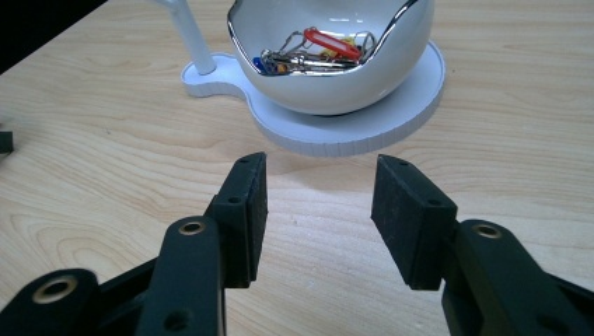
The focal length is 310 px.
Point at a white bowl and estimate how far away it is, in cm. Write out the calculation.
Pixel: (328, 94)
Endpoints: (237, 57), (419, 57)
Apparent size = 419 − 237 = 182 px
Actual size ≈ 11.6 cm
Depth = focal length × actual size / apparent size = 310 × 11.6 / 182 = 19.8 cm
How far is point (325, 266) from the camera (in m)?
0.178
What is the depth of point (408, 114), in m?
0.218
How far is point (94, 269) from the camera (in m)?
0.213
